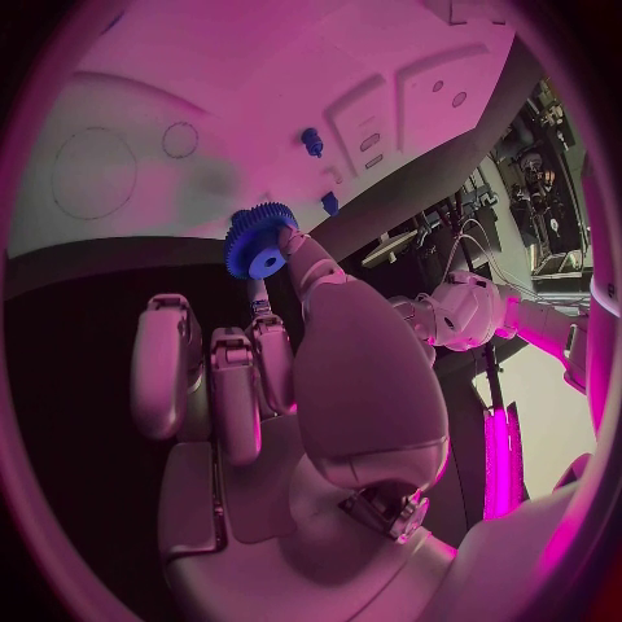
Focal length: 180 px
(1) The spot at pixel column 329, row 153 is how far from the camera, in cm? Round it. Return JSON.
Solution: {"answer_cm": 15}
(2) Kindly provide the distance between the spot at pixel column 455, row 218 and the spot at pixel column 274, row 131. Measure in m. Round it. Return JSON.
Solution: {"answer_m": 0.84}
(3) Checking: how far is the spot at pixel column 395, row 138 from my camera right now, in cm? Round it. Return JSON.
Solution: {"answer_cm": 15}
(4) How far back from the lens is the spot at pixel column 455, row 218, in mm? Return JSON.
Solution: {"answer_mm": 558}
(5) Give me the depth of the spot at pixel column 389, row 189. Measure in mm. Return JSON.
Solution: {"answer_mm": 288}
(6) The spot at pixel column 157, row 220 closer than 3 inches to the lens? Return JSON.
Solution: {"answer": false}
